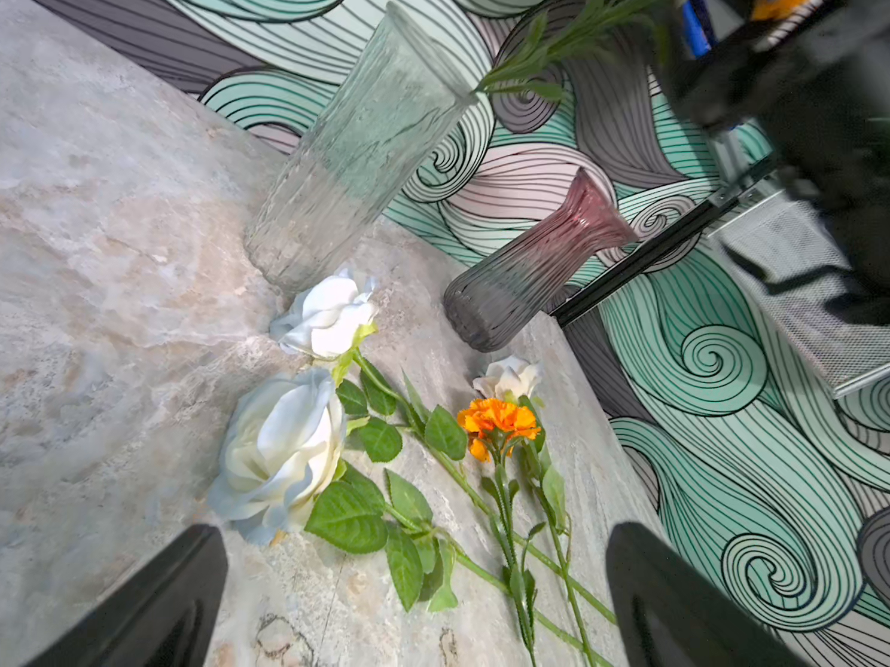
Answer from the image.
The true width of the white rose @ <280, 453> is 0.063 m.
The true width of the smoky ribbed vase @ <404, 97> is 0.074 m.
Of the pair the white rose @ <280, 453> and the purple vase @ <500, 291>, the one farther out is the purple vase.
A string stretched from the purple vase @ <500, 291> to the white rose @ <280, 453> would measure 0.342 m.
The estimated length of the smoky ribbed vase @ <404, 97> is 0.199 m.
From the viewpoint of this photo, the smoky ribbed vase @ <404, 97> is 0.252 m away.
